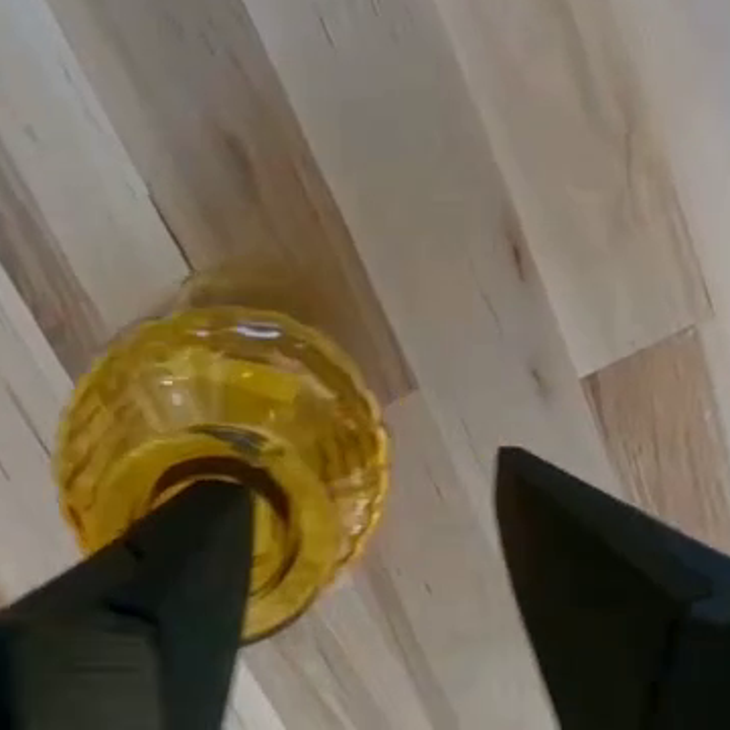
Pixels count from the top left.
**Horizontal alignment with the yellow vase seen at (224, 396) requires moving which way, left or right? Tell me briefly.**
With the gripper as reference, the yellow vase seen at (224, 396) sits to the left.

